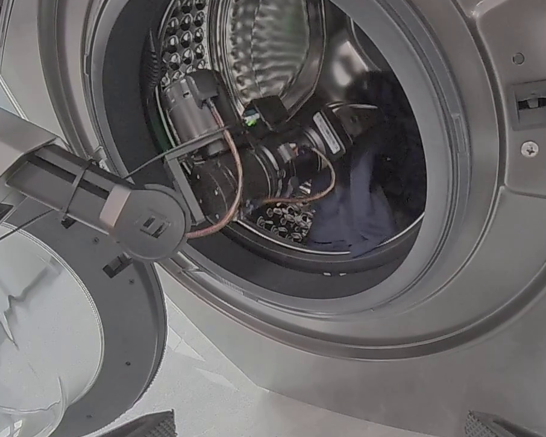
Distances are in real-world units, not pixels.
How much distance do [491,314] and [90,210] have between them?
11.71 inches

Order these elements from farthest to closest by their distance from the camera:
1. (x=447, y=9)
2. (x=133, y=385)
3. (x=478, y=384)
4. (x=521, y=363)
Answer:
(x=133, y=385)
(x=478, y=384)
(x=521, y=363)
(x=447, y=9)

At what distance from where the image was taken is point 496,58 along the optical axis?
107mm

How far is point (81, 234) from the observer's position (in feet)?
1.074

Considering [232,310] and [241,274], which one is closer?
[241,274]

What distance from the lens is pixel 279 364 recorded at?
45.0cm

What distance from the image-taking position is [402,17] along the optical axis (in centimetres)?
11.7

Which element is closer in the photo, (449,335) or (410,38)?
(410,38)

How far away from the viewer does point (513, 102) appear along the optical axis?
112 millimetres

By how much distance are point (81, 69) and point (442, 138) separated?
305 millimetres

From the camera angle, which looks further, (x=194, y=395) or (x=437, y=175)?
(x=194, y=395)

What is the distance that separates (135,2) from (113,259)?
0.262m

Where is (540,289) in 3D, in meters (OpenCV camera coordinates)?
(0.166, 0.041, 0.149)

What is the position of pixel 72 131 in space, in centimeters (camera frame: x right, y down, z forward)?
(-23.2, -10.4, 33.1)

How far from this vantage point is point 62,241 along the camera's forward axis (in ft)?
1.061

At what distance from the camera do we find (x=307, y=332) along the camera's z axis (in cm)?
34.0

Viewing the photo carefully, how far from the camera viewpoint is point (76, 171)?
8.09 inches

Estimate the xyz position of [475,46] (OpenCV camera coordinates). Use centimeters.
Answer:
(8.4, -7.7, 11.0)

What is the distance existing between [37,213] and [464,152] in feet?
1.292

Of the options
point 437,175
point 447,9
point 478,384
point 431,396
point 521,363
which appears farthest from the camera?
point 431,396

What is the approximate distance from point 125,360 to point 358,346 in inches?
11.97

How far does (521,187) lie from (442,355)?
17.6 centimetres

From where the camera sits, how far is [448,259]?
181 mm
